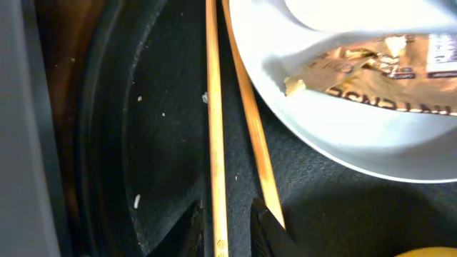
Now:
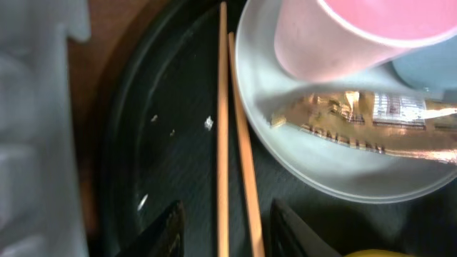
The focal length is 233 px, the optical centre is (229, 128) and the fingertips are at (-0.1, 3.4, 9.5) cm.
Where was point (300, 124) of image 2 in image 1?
[324, 89]
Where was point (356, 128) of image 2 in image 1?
[404, 85]
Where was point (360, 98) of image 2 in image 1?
[407, 45]
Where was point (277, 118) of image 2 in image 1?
[293, 83]
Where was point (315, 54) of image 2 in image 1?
out of view
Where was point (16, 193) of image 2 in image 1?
out of view
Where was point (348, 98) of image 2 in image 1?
[390, 46]
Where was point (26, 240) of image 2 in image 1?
out of view
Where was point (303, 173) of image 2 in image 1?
[332, 149]
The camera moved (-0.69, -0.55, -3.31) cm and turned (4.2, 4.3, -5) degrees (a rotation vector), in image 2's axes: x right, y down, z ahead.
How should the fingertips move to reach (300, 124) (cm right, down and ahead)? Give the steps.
Same point in image 1: (324, 89)
Lens distortion: small
With the camera's turn undone = (324, 89) rotated by (-4.2, -4.3, 5) degrees = (306, 115)
Parallax in y = 115 - 124 = -9 px, too small to triangulate
Depth by eye ~ 14.9 cm
Right of the camera = (x - centre x) * depth / focal length = (300 - 229) * 14.9 / 233 = 4.5 cm
Down from the camera = (y - centre y) * depth / focal length = (124 - 128) * 14.9 / 233 = -0.3 cm
Offset = (right, down, depth) - fingertips = (4.5, -0.3, 14.9) - (-0.1, 3.4, 9.5) = (4.6, -3.7, 5.4) cm
Between the fingers? no
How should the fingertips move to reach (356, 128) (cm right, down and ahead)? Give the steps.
Same point in image 1: (404, 85)
Lens distortion: small
With the camera's turn undone = (404, 85) rotated by (-4.2, -4.3, 5) degrees = (379, 118)
Parallax in x = 379 - 356 = 23 px
Pixels from centre = 379 - 229 = 150 px
Depth = (focal length * move right - pixels from centre * move ahead) / parallax = (233 * (-0.69) - 150 * (-3.31)) / 23 = (-160.77 - (-496.5)) / 23 = 335.73 / 23 = 14.6 cm
Right of the camera = (x - centre x) * depth / focal length = (356 - 229) * 14.6 / 233 = 8.0 cm
Down from the camera = (y - centre y) * depth / focal length = (128 - 128) * 14.6 / 233 = 0.0 cm
Offset = (right, down, depth) - fingertips = (8.0, 0.0, 14.6) - (-0.1, 3.4, 9.5) = (8.1, -3.4, 5.1) cm
Between the fingers? no
